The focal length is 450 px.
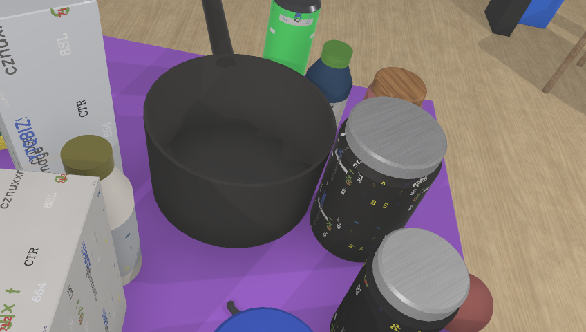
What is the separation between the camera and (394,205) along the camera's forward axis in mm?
361

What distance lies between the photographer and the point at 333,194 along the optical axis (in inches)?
15.21

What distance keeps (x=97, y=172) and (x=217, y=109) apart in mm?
232

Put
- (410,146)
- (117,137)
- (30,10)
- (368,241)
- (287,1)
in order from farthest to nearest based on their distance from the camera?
(287,1) > (368,241) > (117,137) > (410,146) > (30,10)

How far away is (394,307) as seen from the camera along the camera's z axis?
0.930ft

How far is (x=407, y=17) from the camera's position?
2159 millimetres

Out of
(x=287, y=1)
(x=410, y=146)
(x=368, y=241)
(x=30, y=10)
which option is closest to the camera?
(x=30, y=10)

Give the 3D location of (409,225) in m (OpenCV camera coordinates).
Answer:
(0.122, 0.062, 0.476)

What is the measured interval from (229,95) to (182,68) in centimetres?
7.0

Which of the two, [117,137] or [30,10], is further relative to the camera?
[117,137]

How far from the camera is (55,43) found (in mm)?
282

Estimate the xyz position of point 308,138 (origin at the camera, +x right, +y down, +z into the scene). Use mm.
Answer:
(16, -29, 480)

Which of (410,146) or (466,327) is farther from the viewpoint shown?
(466,327)

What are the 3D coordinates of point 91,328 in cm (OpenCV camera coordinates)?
(-11.5, 9.3, 26.0)

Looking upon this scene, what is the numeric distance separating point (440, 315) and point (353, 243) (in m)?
0.135

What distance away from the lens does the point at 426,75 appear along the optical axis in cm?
186.6

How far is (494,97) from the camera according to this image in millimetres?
1849

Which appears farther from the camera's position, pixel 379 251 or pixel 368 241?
pixel 368 241

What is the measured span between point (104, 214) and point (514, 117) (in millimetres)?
1823

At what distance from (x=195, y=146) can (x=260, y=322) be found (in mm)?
288

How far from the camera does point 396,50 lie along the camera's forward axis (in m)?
1.953

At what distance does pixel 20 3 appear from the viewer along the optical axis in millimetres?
265

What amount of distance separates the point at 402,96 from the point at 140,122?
282 mm
